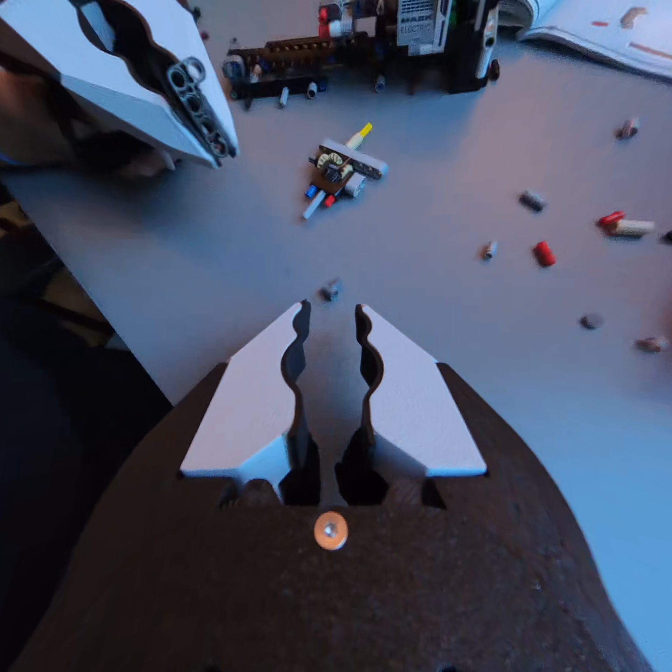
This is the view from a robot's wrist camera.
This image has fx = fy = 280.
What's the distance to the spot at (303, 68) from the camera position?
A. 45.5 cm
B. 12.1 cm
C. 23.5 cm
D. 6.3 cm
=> C. 23.5 cm
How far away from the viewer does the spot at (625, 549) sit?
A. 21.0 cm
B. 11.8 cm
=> B. 11.8 cm
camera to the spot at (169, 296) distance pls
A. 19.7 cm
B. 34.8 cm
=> A. 19.7 cm
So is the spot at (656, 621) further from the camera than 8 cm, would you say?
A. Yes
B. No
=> A. Yes
